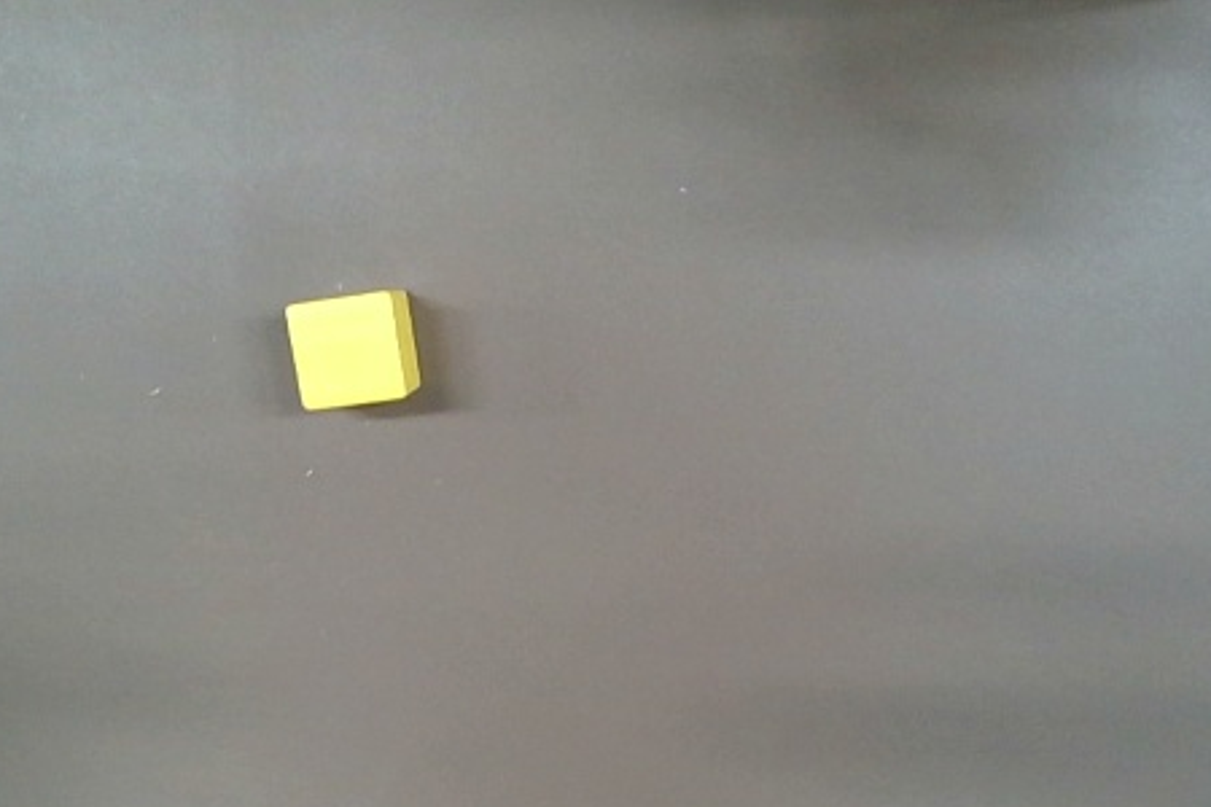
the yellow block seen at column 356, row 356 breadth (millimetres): 54
